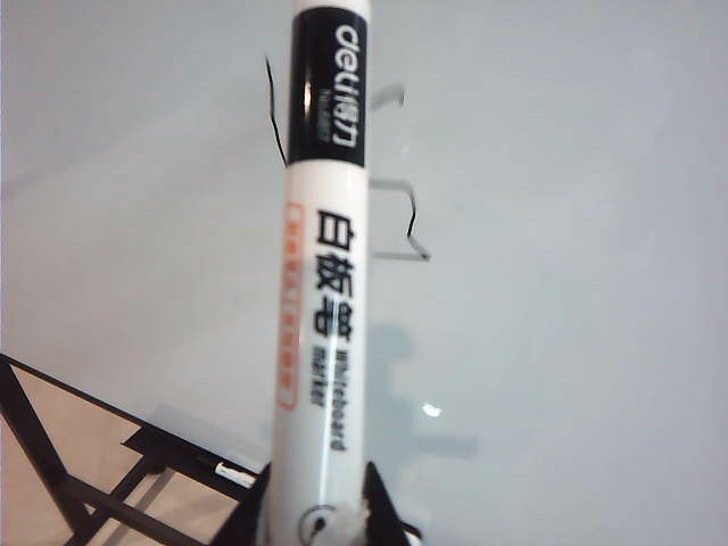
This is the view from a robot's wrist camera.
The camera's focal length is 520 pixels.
The estimated depth of the spot at pixel column 222, row 214 from the camera is 414 mm.
Along the camera's viewing axis, the spot at pixel column 379, row 332 is 419 mm out.
The direct distance between the spot at pixel column 77, row 192 and the spot at pixel column 222, row 214 works out to 163 mm.
Of the spot at pixel column 687, row 465 and the spot at pixel column 528, row 477, the one with the larger depth is the spot at pixel column 528, row 477.
Measured from the camera, the spot at pixel column 579, row 501 is 437 mm away.
The distance from the spot at pixel column 579, row 501 to the spot at pixel column 379, row 332 is 222 mm.
Seen from the camera, of the spot at pixel column 135, row 349 and the spot at pixel column 77, row 192 the further one is the spot at pixel column 135, row 349.
